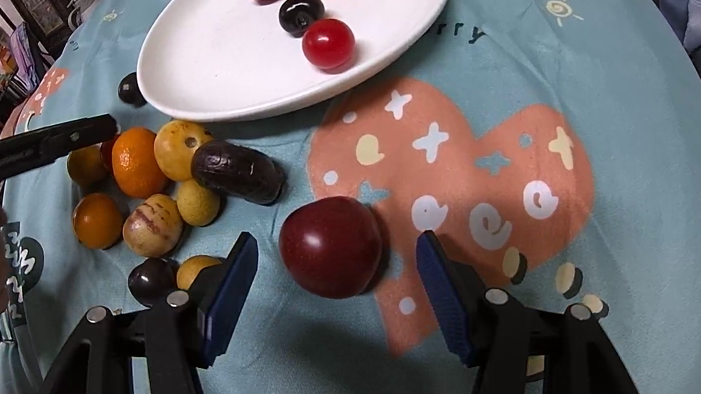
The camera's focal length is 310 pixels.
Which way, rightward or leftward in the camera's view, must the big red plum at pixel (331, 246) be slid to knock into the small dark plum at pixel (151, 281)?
Leftward.
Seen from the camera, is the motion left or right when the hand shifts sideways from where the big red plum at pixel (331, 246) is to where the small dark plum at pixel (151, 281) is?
Left.
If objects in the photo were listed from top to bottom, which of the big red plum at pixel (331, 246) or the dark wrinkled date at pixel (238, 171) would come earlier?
The dark wrinkled date.
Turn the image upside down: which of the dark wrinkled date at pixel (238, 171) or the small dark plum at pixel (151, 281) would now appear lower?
The dark wrinkled date.
